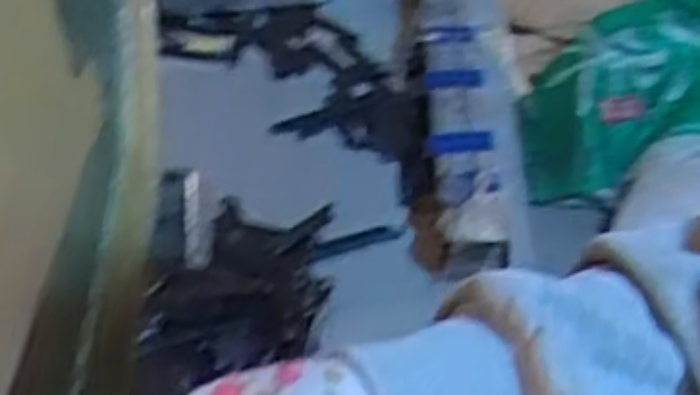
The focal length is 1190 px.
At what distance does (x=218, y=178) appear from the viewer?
1.898ft

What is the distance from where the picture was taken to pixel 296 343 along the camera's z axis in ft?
1.609

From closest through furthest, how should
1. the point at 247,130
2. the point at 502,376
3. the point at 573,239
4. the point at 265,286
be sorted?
the point at 502,376
the point at 265,286
the point at 247,130
the point at 573,239

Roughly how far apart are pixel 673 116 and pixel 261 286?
56.79 inches

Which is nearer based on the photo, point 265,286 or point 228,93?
point 265,286

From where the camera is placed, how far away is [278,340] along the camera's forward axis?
0.488 meters

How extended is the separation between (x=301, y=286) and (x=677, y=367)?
0.183 m

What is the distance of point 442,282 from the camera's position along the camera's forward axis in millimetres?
521

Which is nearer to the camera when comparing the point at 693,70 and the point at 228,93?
the point at 228,93

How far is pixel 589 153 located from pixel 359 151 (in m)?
1.292

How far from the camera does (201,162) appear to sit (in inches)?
23.27

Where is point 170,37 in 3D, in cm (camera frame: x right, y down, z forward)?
(-10.5, -9.4, 70.8)

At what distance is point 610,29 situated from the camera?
1.884m

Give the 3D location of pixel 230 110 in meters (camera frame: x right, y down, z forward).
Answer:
(-0.062, -0.045, 0.627)

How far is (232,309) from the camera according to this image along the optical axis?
1.614 feet

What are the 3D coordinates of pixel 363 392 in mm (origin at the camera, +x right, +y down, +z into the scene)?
(4, 58, 349)

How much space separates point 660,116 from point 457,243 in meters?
1.402

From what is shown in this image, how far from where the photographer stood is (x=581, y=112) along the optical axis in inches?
72.73

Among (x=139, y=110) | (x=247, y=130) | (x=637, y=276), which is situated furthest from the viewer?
(x=247, y=130)

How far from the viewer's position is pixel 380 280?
521 millimetres

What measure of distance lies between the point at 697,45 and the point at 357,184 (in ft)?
4.656

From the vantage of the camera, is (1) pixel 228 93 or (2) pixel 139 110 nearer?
(2) pixel 139 110

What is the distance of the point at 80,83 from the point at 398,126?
40.3 cm
